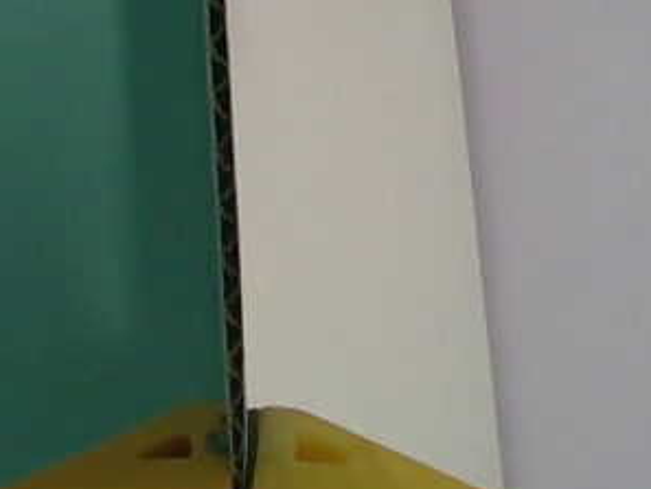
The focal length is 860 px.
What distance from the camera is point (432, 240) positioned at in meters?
0.476

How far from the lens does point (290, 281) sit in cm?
34.1

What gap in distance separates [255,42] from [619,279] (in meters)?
0.285

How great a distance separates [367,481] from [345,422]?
1.025ft

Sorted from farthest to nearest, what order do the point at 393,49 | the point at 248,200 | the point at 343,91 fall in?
the point at 393,49, the point at 343,91, the point at 248,200

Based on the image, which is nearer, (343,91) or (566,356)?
(343,91)

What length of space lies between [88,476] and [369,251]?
13.02 inches

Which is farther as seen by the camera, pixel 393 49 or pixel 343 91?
pixel 393 49

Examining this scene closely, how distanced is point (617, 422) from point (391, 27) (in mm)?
270

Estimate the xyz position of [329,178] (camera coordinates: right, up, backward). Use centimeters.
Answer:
(0.1, 2.9, -36.8)

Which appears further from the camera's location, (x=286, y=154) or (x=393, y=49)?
(x=393, y=49)

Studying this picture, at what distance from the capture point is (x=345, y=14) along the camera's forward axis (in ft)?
1.246

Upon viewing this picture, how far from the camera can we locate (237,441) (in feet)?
0.272

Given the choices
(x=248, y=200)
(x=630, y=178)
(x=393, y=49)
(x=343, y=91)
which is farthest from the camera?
(x=630, y=178)

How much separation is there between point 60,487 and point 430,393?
40.8cm

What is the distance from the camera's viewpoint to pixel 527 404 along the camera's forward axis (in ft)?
1.819

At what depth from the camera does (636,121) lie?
1.559 feet

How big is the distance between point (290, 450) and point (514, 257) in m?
0.462

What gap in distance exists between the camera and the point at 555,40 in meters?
0.484

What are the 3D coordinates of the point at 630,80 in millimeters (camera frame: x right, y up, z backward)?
(164, 90, -471)

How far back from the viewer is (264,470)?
79 millimetres

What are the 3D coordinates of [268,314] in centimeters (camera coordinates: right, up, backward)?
(-2.2, -2.6, -32.6)

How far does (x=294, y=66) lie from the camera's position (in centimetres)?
34.2
